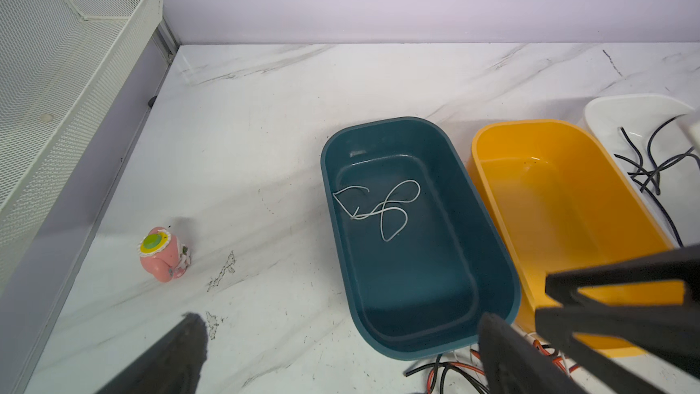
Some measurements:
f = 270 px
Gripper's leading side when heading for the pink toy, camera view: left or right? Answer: left
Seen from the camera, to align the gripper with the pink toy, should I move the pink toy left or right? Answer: right
